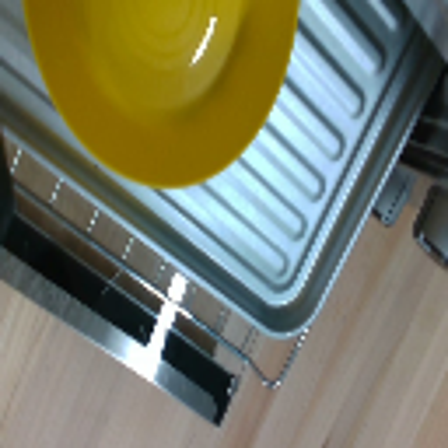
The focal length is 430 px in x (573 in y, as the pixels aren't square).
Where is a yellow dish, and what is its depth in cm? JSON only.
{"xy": [162, 78], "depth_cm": 22.9}
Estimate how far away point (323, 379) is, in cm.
40.8
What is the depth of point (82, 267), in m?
0.304
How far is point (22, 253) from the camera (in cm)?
28.9
